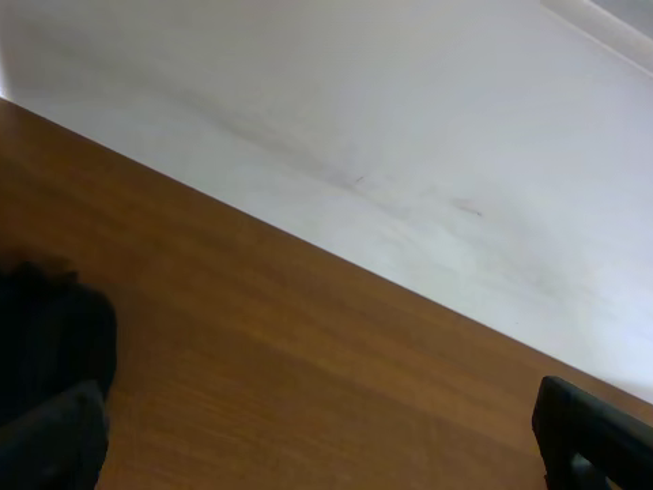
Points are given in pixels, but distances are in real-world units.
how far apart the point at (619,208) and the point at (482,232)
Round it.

13 cm

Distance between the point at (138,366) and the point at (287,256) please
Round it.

21 cm

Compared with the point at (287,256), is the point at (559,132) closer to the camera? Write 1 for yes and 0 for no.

1

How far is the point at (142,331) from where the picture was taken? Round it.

44 cm

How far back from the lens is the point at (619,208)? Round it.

42 cm

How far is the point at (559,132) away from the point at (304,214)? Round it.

28 cm

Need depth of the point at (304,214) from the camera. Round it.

54 cm

